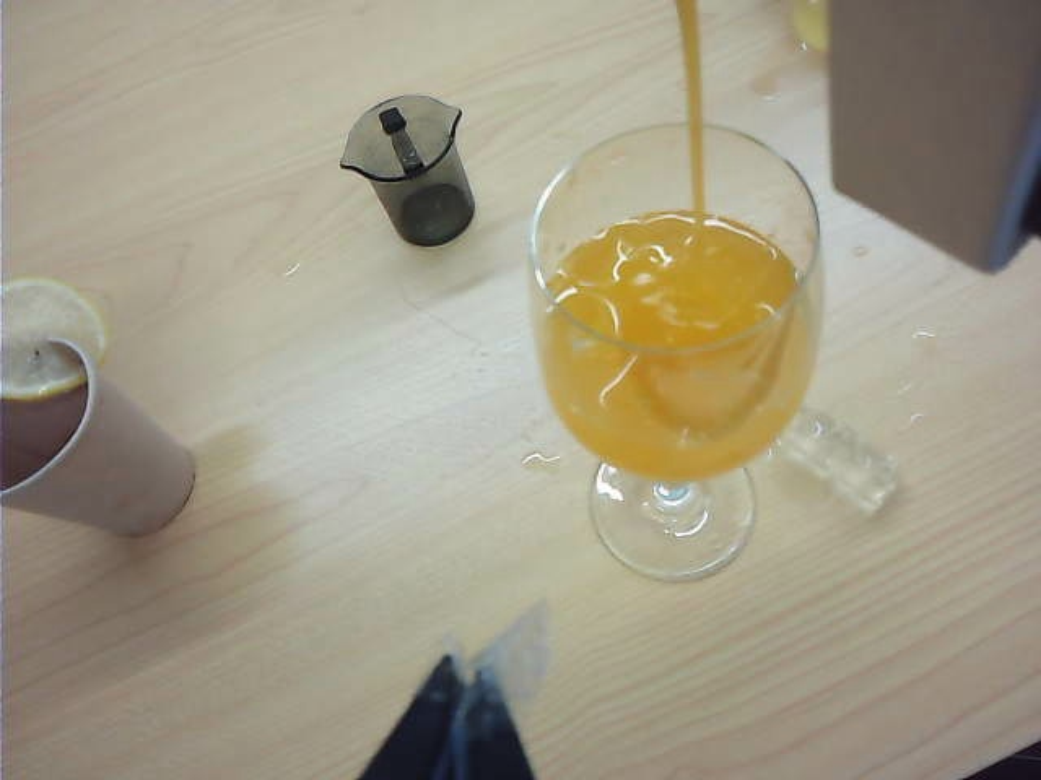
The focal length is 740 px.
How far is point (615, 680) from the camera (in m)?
0.32
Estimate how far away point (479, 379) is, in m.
0.39
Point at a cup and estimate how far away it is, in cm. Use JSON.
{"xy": [88, 459], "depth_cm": 31.3}
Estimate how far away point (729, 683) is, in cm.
30.9
